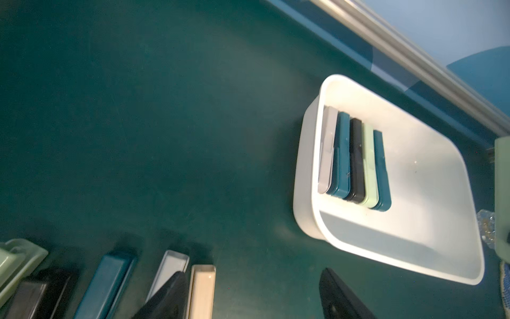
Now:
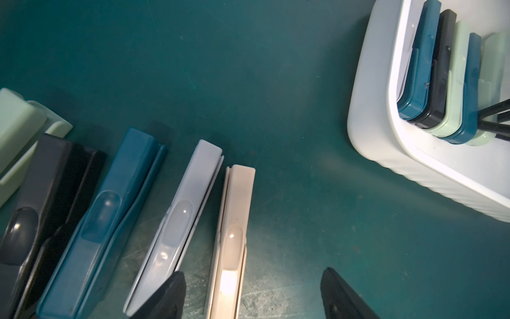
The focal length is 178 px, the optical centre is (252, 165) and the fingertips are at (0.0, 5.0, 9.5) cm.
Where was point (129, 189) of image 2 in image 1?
[100, 316]
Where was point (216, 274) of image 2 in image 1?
out of view
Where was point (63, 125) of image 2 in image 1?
[40, 256]
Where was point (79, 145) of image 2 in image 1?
[54, 275]
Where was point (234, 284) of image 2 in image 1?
out of view
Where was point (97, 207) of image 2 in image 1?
out of view
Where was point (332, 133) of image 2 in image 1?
[284, 213]
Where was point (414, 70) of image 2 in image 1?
[337, 164]
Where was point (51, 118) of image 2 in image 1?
[28, 254]
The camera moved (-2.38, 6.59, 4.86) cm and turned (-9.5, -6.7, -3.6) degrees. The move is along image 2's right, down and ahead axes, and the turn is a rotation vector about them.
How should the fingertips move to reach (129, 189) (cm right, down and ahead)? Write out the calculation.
Same point in image 1: (100, 316)
Lens distortion: small, but non-square pixels can throw off triangulation
Estimated depth ≈ 13.4 cm
Right of the camera = (x - centre x) · depth / focal length = (129 - 252) · 13.4 / 178 = -9.3 cm
Down from the camera = (y - centre y) · depth / focal length = (189 - 165) · 13.4 / 178 = 1.8 cm
From the fingertips = (right, down, depth) - fingertips = (-9.3, 1.8, 13.4) - (0.0, 5.0, 9.5) = (-9.3, -3.2, 3.9) cm
Would closing now pinch that exact spot? no
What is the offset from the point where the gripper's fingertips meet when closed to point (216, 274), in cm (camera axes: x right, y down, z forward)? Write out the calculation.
Same point in image 1: out of view, so can't triangulate
Estimated depth ≈ 14.1 cm
Right of the camera ≈ -2.9 cm
Down from the camera ≈ 8.1 cm
From the fingertips = (right, down, depth) - fingertips = (-2.9, 8.1, 14.1) - (0.0, 5.0, 9.5) = (-2.9, 3.1, 4.6) cm
Would closing now pinch that exact spot? no
